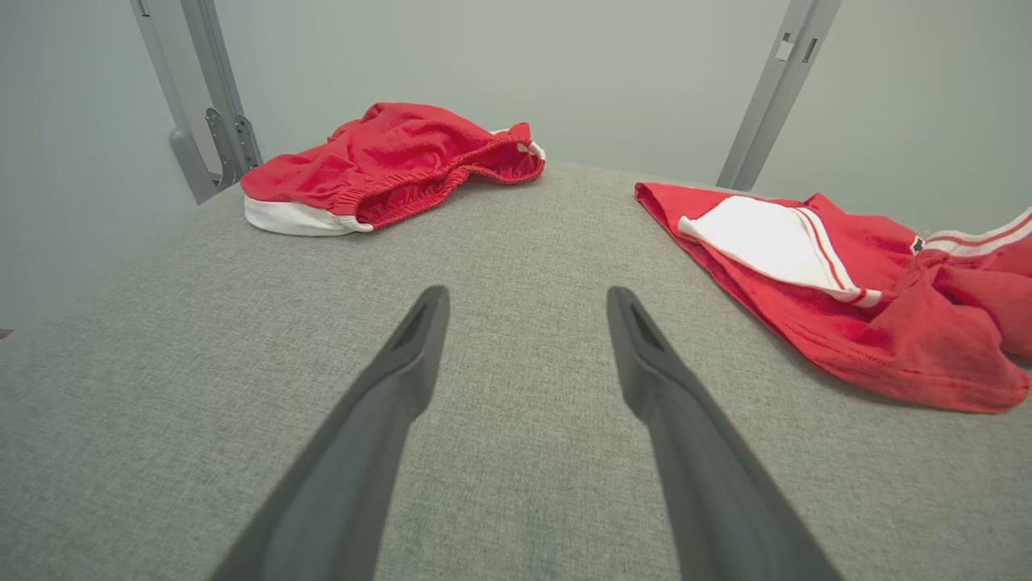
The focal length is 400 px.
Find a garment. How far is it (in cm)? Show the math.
Location: (399, 156)
Opposite edges: (244, 208), (487, 131)
Size in the image = √((487 − 244)² + (208 − 131)²) = 255 px
True size ≈ 20.5 cm
Distance = focal length × true size / size in the image = 400 × 20.5 / 255 = 32.2 cm
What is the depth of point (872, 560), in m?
0.148
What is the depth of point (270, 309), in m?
0.220
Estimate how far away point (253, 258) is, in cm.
25.2
